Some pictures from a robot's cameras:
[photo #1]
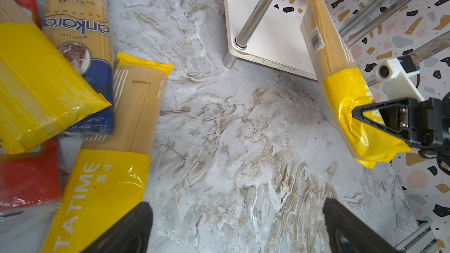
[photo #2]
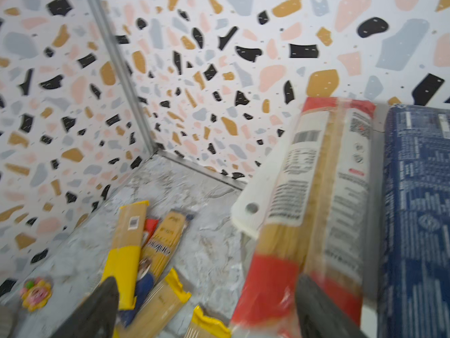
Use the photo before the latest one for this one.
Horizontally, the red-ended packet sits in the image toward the left.
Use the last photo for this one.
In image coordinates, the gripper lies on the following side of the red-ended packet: left.
